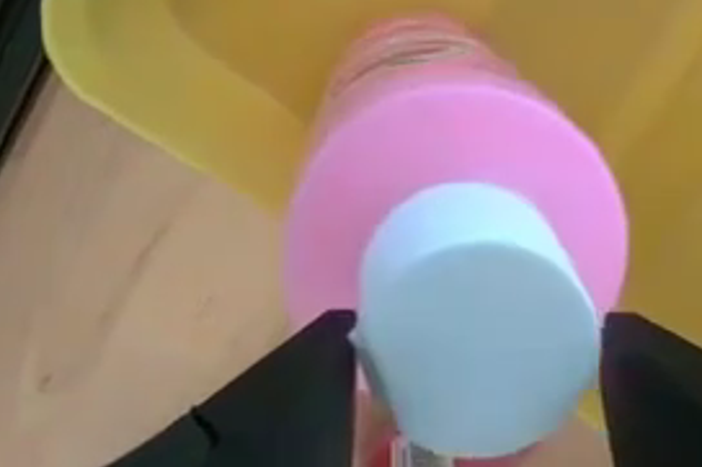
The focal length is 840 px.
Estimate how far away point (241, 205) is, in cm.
25.8
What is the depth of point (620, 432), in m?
0.098
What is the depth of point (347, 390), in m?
0.092
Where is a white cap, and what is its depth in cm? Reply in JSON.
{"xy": [468, 310], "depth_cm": 9.1}
